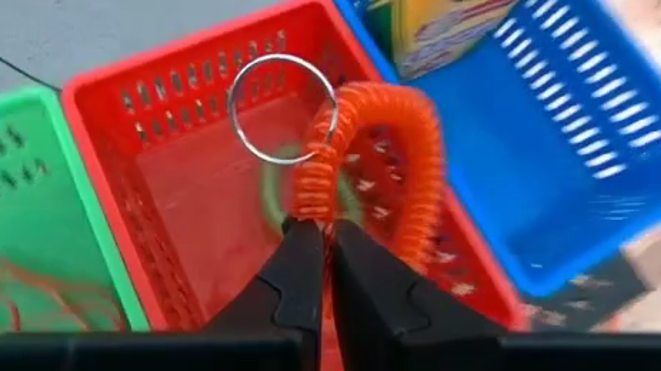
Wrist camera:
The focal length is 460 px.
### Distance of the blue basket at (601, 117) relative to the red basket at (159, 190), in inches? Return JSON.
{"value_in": 8.4}

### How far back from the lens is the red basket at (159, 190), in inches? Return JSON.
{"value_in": 8.2}

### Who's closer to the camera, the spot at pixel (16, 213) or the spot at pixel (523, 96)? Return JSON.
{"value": "spot at pixel (16, 213)"}

